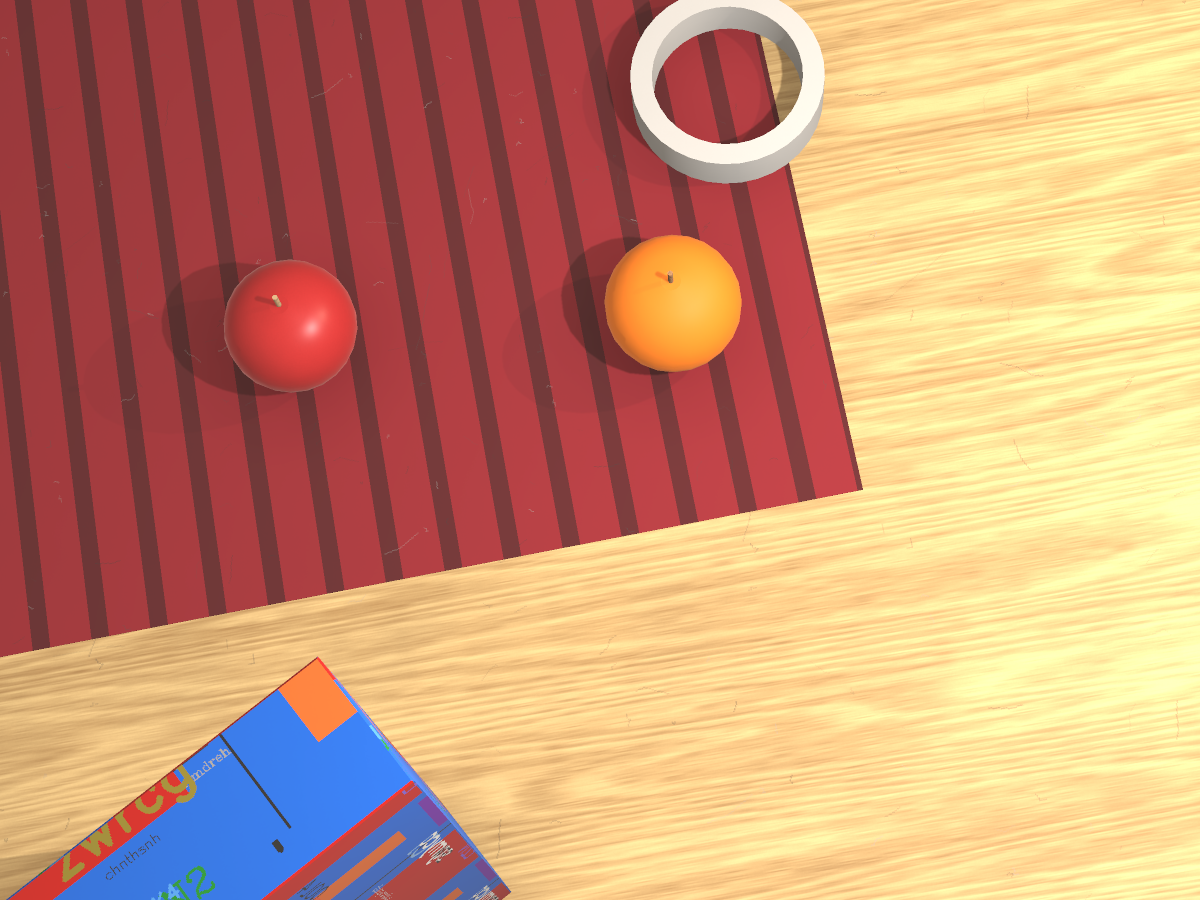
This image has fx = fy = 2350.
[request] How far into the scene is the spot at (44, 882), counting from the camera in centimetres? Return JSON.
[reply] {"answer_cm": 78.1}
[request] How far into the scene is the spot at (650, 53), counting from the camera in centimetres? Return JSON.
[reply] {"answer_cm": 119.1}
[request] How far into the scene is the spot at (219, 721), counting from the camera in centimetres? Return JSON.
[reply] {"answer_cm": 112.9}
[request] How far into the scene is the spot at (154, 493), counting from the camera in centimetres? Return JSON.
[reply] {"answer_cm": 116.4}
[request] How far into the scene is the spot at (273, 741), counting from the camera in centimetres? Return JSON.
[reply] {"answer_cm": 79.0}
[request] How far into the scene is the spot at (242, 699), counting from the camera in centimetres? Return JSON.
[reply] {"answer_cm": 113.1}
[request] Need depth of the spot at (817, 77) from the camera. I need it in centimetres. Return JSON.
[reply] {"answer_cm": 118.1}
